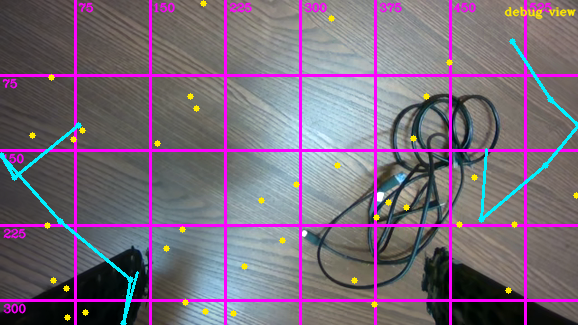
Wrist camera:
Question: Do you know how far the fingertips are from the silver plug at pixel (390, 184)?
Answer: 37.0 centimeters

